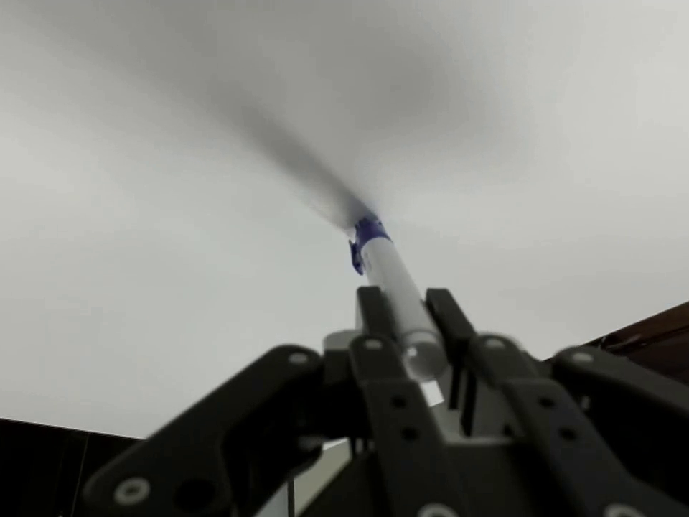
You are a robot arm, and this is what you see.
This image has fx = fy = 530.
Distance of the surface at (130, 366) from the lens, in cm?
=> Roughly 37.9 centimetres.
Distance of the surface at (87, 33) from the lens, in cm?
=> Roughly 17.2 centimetres.
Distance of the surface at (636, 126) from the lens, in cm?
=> Roughly 22.8 centimetres.
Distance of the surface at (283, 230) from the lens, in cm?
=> Roughly 26.6 centimetres.
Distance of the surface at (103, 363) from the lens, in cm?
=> Roughly 37.2 centimetres.
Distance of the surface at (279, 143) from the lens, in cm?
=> Roughly 21.8 centimetres.
